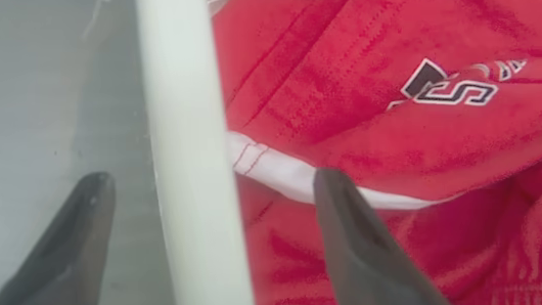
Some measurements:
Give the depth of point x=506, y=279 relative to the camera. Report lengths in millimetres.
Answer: Looks like 187 millimetres.
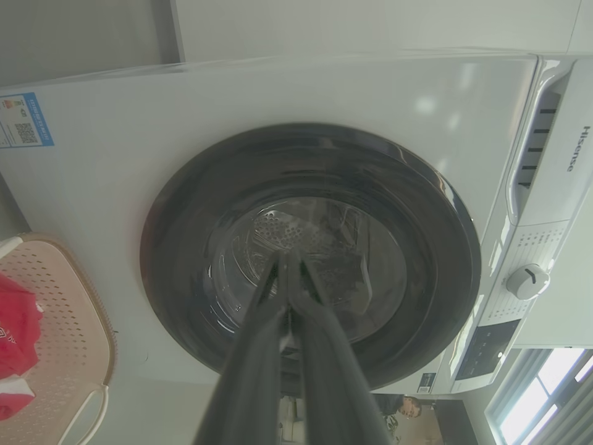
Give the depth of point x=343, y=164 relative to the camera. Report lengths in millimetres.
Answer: Looks like 366 millimetres.
